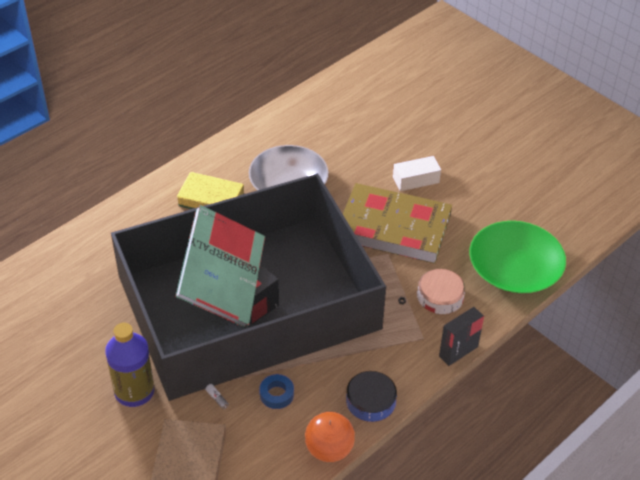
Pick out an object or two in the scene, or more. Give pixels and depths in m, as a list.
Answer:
- can (371, 396): 1.867 m
- bowl (517, 256): 2.123 m

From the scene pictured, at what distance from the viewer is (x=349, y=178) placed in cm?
226.5

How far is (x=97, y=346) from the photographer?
1.97m

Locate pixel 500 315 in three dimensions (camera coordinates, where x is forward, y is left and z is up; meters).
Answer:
(2.031, -0.327, -0.137)

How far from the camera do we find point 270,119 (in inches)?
93.78

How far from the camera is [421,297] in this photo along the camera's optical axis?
2.03 meters

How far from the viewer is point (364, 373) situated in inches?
74.73

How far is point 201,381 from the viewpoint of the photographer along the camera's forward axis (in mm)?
1892

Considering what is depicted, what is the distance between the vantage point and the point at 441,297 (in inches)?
79.23

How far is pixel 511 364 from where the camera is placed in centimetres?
300.5

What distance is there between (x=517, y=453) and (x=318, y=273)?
1.01m

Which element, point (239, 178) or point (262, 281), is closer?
point (262, 281)

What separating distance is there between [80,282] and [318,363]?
1.560 feet

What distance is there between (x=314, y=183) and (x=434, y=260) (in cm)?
26.8

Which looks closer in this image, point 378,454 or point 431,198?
point 431,198

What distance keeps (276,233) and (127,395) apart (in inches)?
18.17

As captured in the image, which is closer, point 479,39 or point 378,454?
point 479,39

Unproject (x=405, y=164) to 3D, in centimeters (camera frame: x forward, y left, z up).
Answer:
(224.2, -17.1, 15.1)
